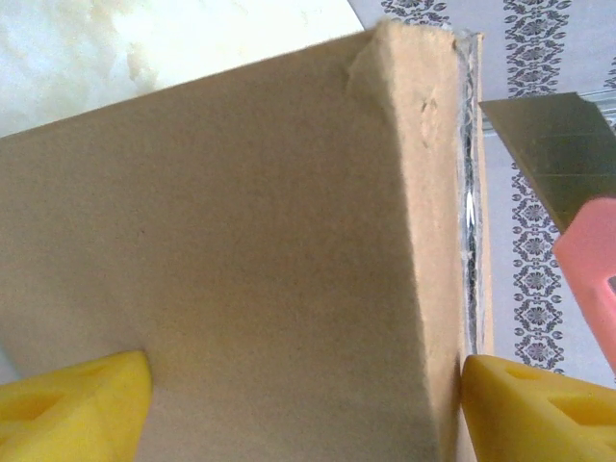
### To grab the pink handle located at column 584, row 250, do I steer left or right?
Right

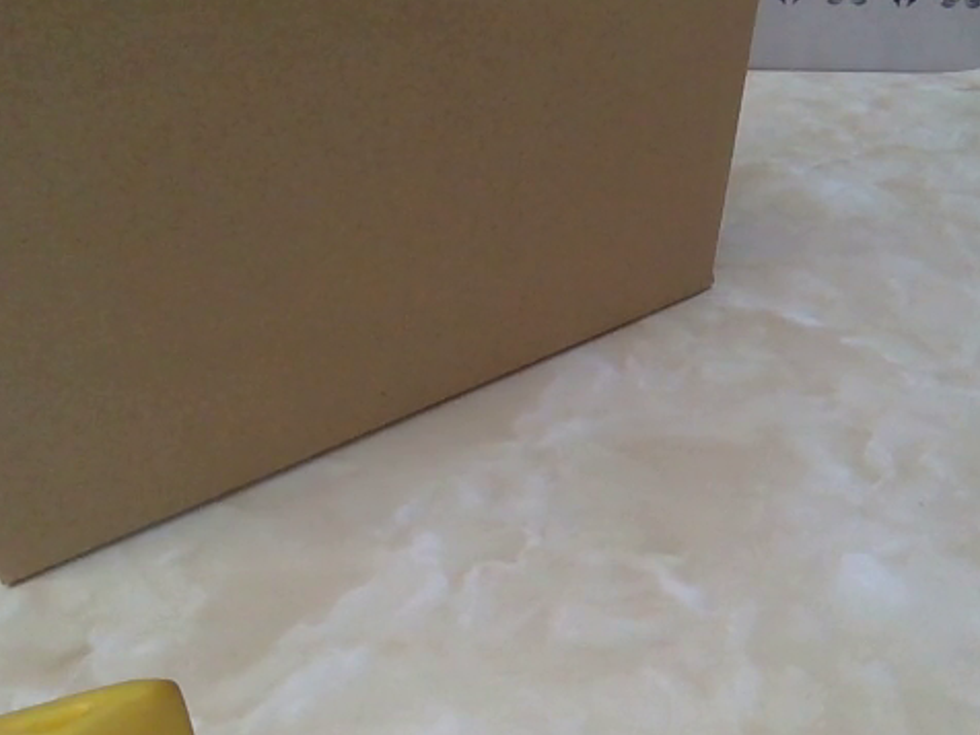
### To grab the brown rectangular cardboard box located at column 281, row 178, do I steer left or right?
Left

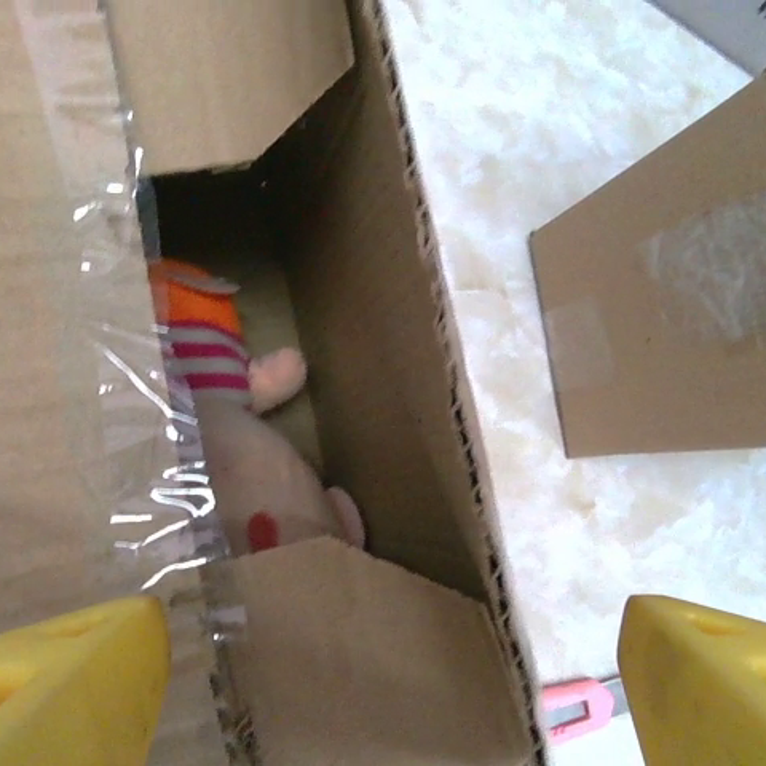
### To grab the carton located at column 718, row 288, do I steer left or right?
Right

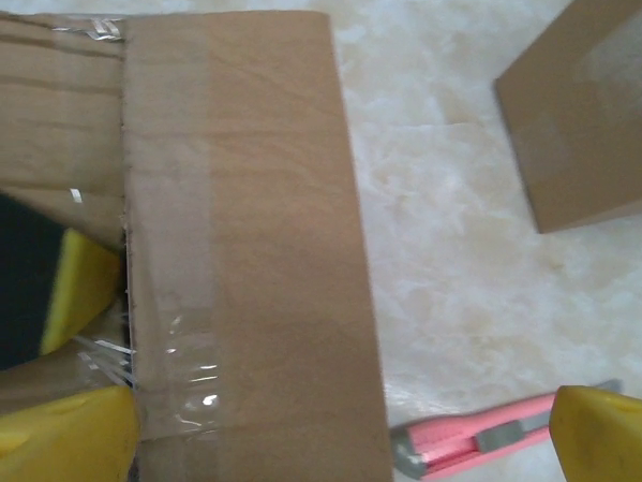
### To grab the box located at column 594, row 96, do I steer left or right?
Right

